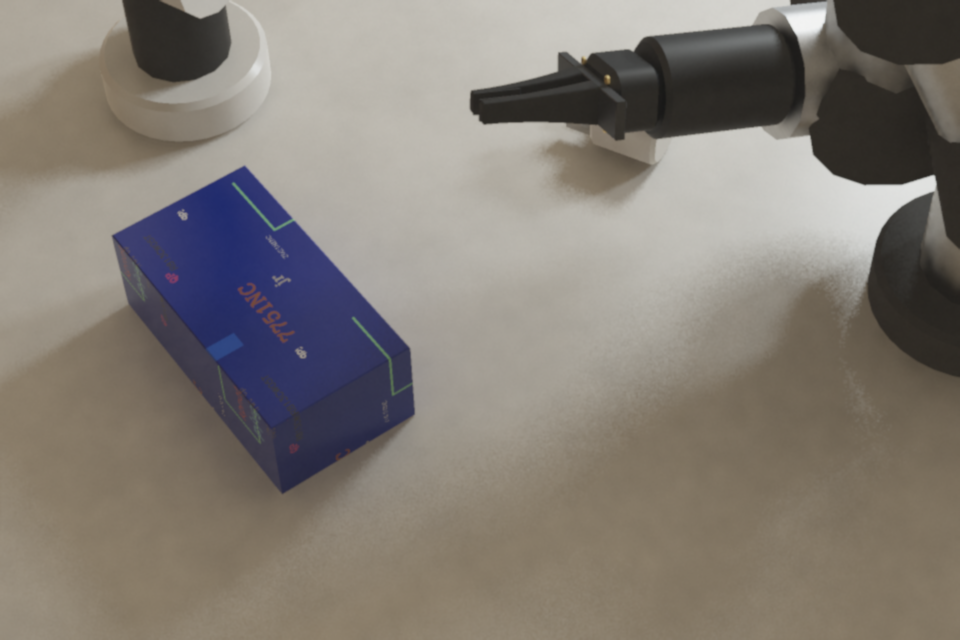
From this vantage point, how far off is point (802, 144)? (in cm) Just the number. 129.9
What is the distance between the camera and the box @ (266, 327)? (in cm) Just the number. 113.0
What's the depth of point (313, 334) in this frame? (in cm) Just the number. 112.7
